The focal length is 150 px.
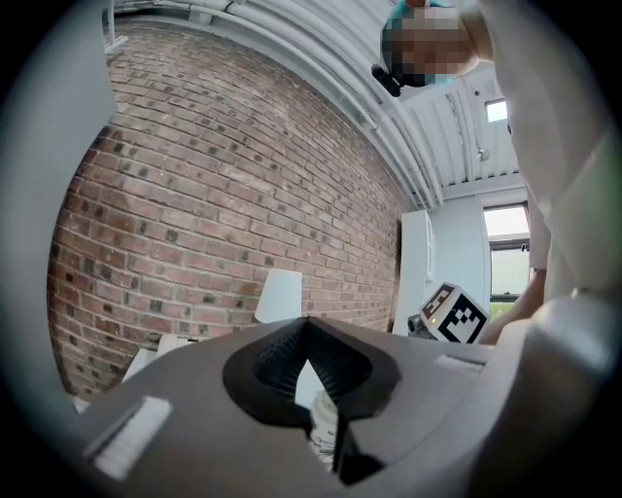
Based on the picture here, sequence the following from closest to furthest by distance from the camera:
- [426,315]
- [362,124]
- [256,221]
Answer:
[426,315]
[256,221]
[362,124]

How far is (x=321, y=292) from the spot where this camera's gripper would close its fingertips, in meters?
0.675

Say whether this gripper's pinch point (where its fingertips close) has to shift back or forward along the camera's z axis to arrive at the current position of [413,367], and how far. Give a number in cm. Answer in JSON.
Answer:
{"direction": "back", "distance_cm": 7.0}

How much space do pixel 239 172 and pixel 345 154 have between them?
842mm

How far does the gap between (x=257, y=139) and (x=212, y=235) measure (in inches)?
19.03

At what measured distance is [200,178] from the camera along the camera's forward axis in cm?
43.3

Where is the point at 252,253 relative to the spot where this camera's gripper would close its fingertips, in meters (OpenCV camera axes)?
(-0.228, -0.027, 0.436)

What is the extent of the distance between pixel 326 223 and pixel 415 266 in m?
1.098

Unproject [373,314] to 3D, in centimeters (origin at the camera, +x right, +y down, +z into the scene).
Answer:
(54.2, 57.3, 111.0)

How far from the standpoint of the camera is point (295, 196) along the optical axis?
69.2 centimetres

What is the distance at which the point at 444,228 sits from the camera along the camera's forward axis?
206.8cm

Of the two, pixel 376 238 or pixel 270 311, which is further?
pixel 376 238

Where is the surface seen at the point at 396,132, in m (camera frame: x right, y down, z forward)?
(0.863, -1.131, 1.113)

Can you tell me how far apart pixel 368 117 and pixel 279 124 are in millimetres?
981

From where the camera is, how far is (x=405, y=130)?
1.266 metres

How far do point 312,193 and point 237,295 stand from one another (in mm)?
606

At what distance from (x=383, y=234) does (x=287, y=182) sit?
1.029 m

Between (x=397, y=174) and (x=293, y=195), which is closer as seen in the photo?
(x=293, y=195)

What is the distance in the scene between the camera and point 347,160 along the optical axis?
1009mm

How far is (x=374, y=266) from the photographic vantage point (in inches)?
44.65

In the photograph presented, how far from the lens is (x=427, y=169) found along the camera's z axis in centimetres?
146.1

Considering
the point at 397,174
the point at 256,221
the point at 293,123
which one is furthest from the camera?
the point at 397,174

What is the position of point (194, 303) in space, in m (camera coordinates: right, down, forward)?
(-0.387, 0.195, 0.405)

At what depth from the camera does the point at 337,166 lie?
36.23 inches

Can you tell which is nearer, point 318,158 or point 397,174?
point 318,158

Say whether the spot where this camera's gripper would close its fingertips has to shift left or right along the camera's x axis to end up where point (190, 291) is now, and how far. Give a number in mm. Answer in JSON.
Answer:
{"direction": "left", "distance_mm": 403}

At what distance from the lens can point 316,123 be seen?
0.833m
